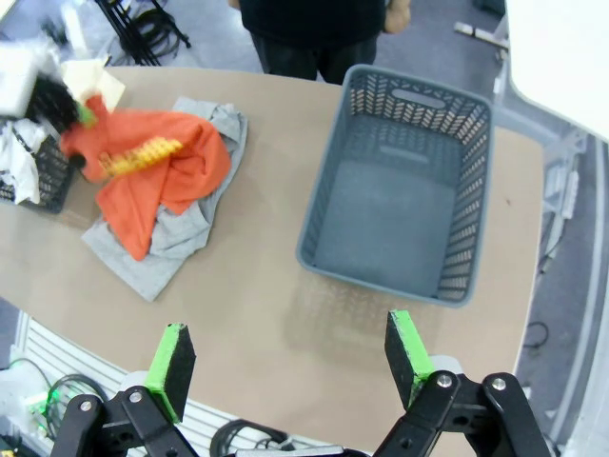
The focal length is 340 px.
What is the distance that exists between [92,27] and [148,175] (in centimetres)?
211.1

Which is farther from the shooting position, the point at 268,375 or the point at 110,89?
the point at 110,89

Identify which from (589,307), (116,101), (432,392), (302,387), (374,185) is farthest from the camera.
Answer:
(589,307)

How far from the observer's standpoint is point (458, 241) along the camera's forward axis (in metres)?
0.471

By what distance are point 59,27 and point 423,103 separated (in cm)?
284.2

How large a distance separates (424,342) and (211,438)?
1.584 ft

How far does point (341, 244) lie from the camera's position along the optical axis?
529mm

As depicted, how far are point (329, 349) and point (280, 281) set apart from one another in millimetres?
130

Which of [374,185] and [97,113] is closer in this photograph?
[97,113]

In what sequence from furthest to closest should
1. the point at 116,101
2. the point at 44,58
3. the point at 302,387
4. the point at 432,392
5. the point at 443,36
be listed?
the point at 443,36, the point at 116,101, the point at 302,387, the point at 44,58, the point at 432,392

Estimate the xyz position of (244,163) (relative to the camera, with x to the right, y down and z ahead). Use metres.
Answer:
(-0.103, -0.124, 0.573)

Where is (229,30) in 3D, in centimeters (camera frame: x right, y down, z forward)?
(-42.3, -116.1, 168.4)

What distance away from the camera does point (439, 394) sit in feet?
0.279

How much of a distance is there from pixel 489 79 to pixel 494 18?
1.777 feet

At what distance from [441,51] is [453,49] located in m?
0.085

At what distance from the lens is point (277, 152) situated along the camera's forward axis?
57.1cm

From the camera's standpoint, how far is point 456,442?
0.459 m

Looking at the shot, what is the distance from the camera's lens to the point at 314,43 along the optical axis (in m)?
0.713

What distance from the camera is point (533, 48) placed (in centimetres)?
58.3

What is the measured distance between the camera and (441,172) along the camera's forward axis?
1.760ft

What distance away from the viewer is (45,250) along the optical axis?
0.585 m

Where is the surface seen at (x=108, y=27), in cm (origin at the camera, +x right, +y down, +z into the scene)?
(-126.2, -134.2, 166.5)

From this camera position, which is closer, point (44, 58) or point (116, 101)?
point (44, 58)
